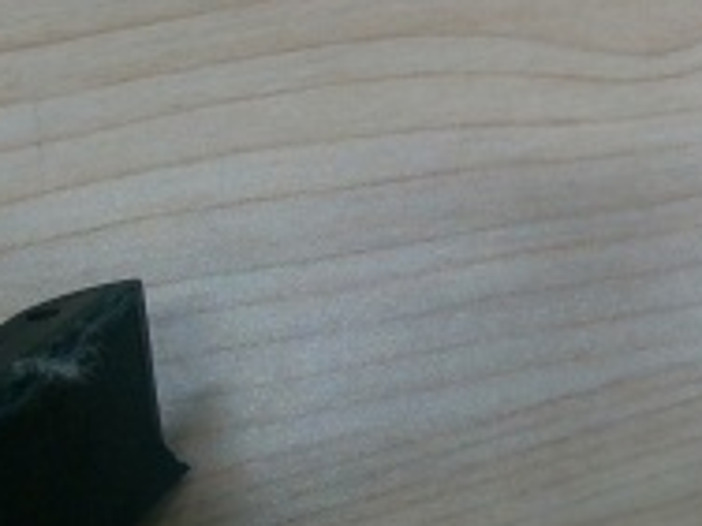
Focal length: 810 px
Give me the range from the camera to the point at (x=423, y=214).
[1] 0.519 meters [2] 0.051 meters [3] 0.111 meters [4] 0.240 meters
3
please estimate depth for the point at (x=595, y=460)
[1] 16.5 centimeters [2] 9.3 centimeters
2
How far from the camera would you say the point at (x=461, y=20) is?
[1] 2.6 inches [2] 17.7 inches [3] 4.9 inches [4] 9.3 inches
3
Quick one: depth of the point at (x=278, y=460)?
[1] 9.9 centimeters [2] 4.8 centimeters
1
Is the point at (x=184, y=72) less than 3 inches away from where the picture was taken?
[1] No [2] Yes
1
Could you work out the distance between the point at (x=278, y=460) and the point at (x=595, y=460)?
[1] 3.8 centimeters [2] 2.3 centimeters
1
